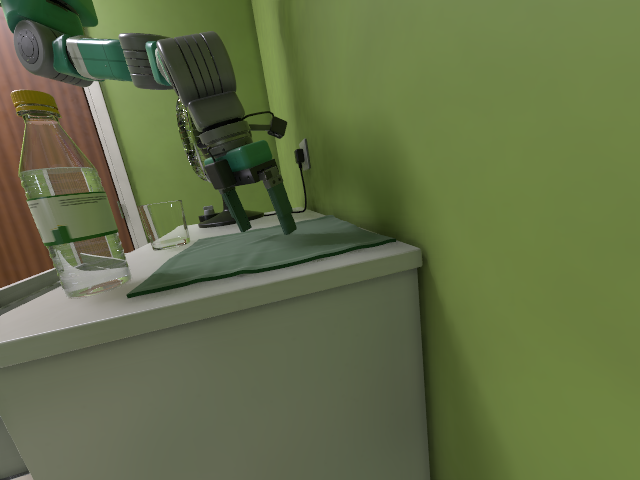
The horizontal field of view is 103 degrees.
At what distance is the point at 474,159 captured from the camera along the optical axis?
0.197 metres

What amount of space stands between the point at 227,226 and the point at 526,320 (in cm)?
70.4

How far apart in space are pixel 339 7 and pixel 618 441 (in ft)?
1.716

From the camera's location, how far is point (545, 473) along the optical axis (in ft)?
0.621

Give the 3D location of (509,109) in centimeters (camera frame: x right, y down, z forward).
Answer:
(12.3, -8.4, 16.4)

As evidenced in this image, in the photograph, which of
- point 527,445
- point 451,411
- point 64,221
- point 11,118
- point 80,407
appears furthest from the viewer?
point 11,118

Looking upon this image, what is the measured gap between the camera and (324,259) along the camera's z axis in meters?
0.293

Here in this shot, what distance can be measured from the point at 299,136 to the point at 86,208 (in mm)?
643

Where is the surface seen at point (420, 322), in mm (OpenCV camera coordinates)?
(125, 102, 315)

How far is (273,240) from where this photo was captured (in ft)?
1.390

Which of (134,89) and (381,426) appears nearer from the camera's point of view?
(381,426)

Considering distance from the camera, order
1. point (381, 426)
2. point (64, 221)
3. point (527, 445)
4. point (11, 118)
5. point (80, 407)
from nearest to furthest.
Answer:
point (527, 445) < point (80, 407) < point (64, 221) < point (381, 426) < point (11, 118)

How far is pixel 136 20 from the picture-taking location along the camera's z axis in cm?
123.6

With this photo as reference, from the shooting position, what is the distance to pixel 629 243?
122mm

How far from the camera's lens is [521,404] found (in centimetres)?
19.8

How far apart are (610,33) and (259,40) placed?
1598mm

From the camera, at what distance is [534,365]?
0.181 m

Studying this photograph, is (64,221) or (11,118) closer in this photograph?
(64,221)

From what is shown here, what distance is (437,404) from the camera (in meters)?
0.317

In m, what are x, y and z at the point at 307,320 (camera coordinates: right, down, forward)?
(-0.014, 0.088, 0.277)

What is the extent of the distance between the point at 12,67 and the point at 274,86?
119.8 centimetres

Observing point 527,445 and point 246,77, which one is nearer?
point 527,445

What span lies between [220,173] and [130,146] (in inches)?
53.59
